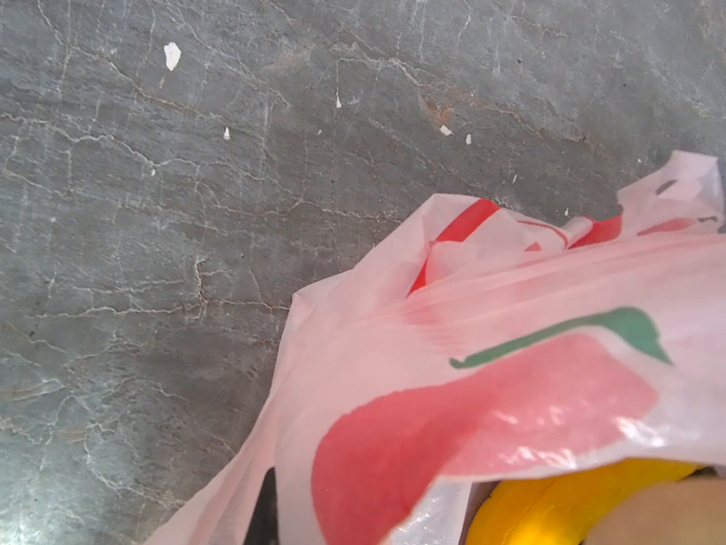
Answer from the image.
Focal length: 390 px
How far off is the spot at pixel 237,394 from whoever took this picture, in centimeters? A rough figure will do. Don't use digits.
Fourteen centimetres
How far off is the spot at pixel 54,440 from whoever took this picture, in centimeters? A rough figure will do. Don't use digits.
Eleven centimetres
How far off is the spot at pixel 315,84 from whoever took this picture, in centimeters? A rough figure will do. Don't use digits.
Seventeen centimetres
